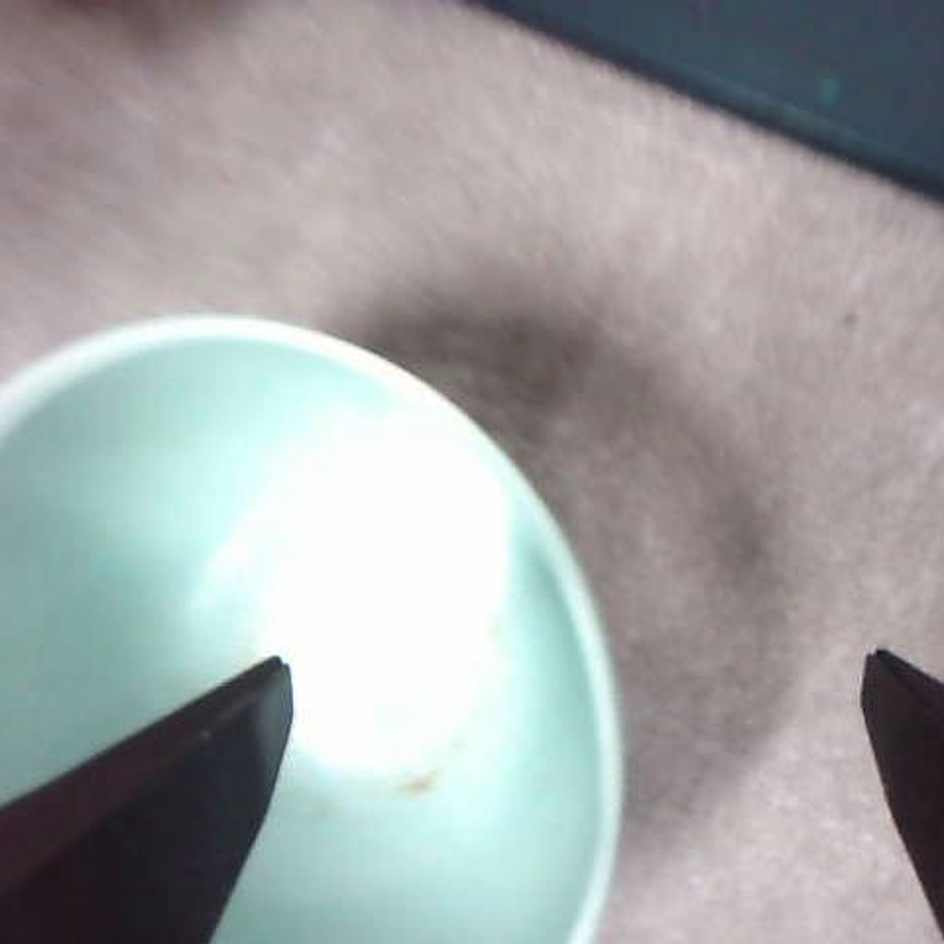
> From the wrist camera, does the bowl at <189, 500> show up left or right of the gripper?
Left
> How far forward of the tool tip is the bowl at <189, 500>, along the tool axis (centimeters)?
Around 4.6 cm
